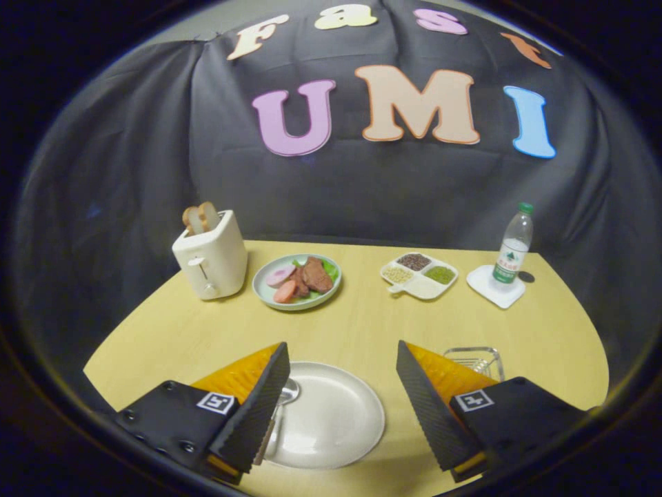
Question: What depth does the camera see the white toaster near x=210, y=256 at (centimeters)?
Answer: Approximately 43.7 cm.

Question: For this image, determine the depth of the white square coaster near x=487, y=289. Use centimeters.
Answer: 40.5 cm from the camera.

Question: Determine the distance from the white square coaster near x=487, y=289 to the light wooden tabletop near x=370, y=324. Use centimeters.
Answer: Approximately 28.0 cm.

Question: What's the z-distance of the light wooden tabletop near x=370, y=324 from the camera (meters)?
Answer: Looks like 0.389 m.

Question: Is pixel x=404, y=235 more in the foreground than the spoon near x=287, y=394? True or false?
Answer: false

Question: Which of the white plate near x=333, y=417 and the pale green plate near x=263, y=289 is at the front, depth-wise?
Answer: The white plate.

